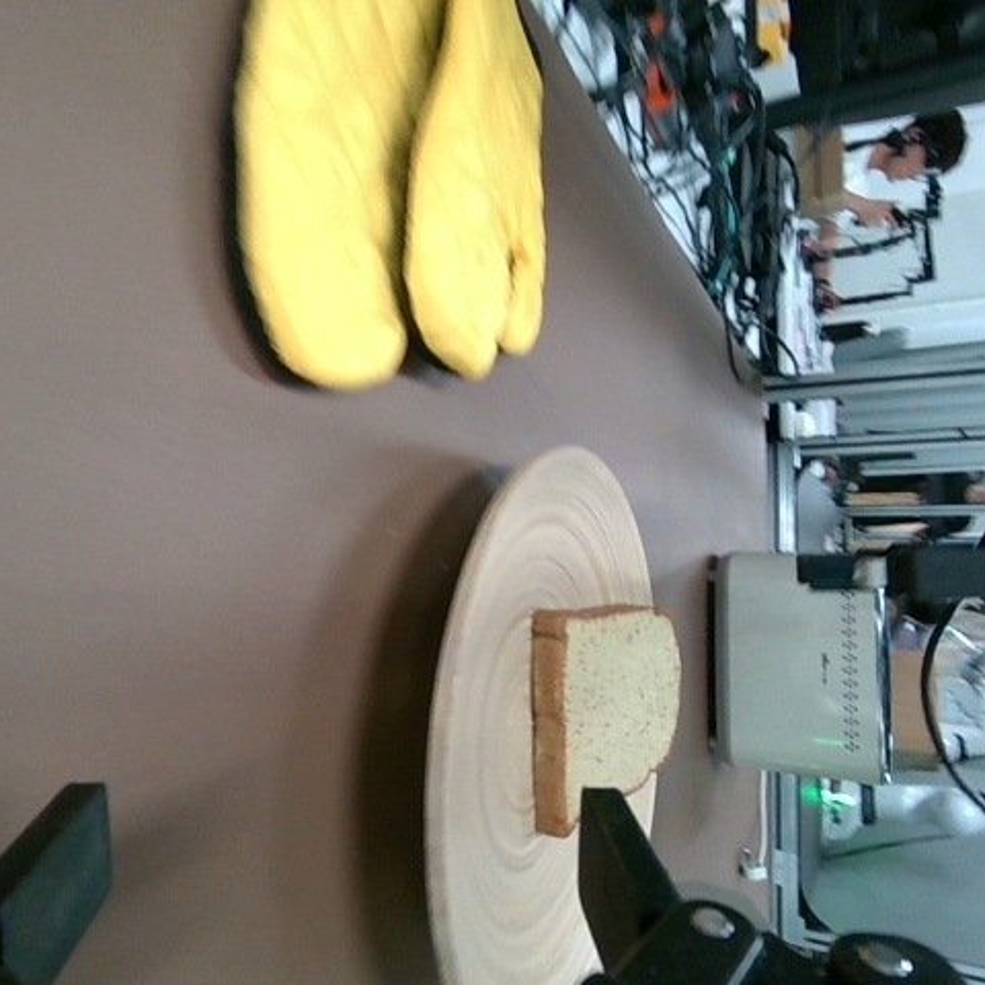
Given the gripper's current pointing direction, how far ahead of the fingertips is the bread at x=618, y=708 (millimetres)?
239 millimetres

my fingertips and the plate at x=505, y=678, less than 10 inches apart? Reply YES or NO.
YES

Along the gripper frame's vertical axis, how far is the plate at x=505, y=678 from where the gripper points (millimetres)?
down 34 millimetres

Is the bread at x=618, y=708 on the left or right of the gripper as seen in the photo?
right

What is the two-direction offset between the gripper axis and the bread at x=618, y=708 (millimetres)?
right 123 millimetres / down 66 millimetres

